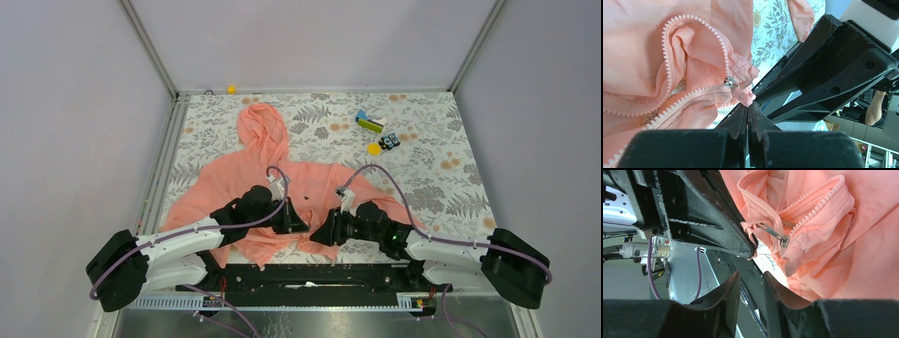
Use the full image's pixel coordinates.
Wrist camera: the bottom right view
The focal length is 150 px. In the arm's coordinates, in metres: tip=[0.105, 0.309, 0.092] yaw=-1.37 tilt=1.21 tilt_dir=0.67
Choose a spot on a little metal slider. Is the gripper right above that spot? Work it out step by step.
Little metal slider: at (784, 241)
Where the gripper would land: (795, 273)
Error right in the image ≈ 0.031 m (as if seen from straight overhead; perspective puts the point's pixel left of the landing spot)
Error up in the image ≈ 0.029 m
Image right, in the arm's axes = (cos(yaw), sin(yaw)) = (cos(-1.37), sin(-1.37)) = (0.199, -0.980)
Image up, in the arm's axes = (-sin(yaw), cos(yaw)) = (0.980, 0.199)
Move = error right × image right + error up × image up = 0.031 × (0.199, -0.980) + 0.029 × (0.980, 0.199) = (0.035, -0.025) m
New position = tip + move = (0.105, 0.309) + (0.035, -0.025) = (0.140, 0.284) m
Length of the move = √(0.035² + (-0.025)²) = 0.043 m
Lined up (within 0.02 m)? 0.043 ≥ 0.02, so no
